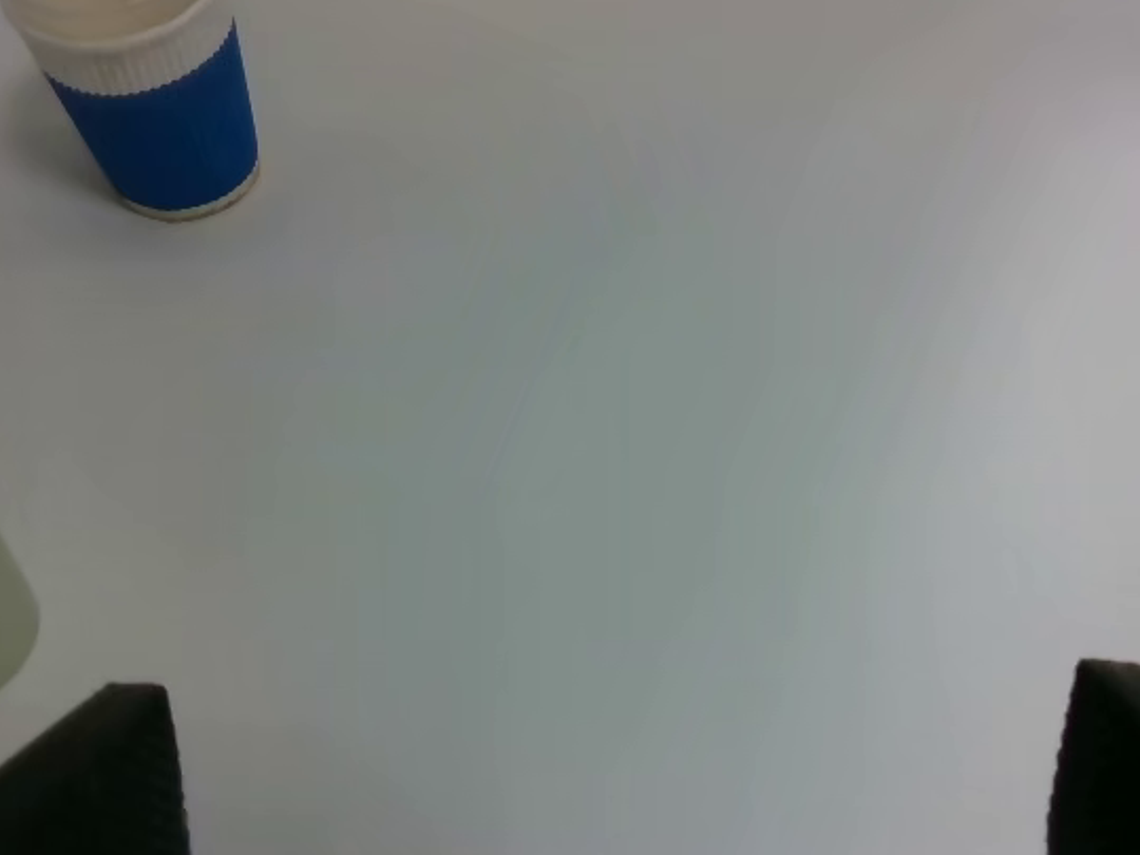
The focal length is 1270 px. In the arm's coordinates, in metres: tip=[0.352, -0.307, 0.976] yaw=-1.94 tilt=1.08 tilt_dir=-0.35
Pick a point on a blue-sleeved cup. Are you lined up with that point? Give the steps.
Blue-sleeved cup: at (134, 43)
Spot straight below the gripper: below the image
Gap right in the image ≈ -0.150 m
Gap up in the image ≈ 0.317 m
Image right, in the arm's axes = (cos(yaw), sin(yaw)) = (cos(-1.94), sin(-1.94)) = (-0.361, -0.933)
Image up, in the arm's axes = (-sin(yaw), cos(yaw)) = (0.933, -0.361)
Move = gap right × image right + gap up × image up = -0.150 × (-0.361, -0.933) + 0.317 × (0.933, -0.361) = (0.350, 0.026) m
New position = tip + move = (0.352, -0.307) + (0.350, 0.026) = (0.702, -0.281) m
Distance to move = √(0.350² + 0.026²) = 0.351 m
Lined up (within 0.02 m)? 0.351 ≥ 0.02, so no
